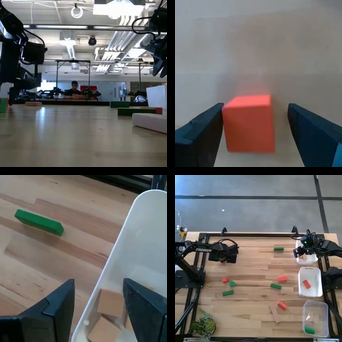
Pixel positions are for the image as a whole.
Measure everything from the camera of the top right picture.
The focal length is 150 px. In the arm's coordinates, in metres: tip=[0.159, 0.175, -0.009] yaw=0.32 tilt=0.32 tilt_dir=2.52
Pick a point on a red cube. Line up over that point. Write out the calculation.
Red cube: pixel (248, 123)
Where the gripper would land: (259, 111)
Error right in the image ≈ -0.005 m
Error up in the image ≈ -0.003 m
Image right, in the arm's axes = (cos(yaw), sin(yaw)) = (cos(0.32), sin(0.32)) = (0.949, 0.315)
Image up, in the arm's axes = (-sin(yaw), cos(yaw)) = (-0.315, 0.949)
Move = error right × image right + error up × image up = -0.005 × (0.949, 0.315) + (-0.003) × (-0.315, 0.949) = (-0.004, -0.004) m
Goal = tip + move = (0.159, 0.175) + (-0.004, -0.004) = (0.155, 0.171) m
Length of the move = √((-0.004)² + (-0.004)²) = 0.006 m
Already lined up (within 0.02 m)? 0.006 < 0.02, so yes
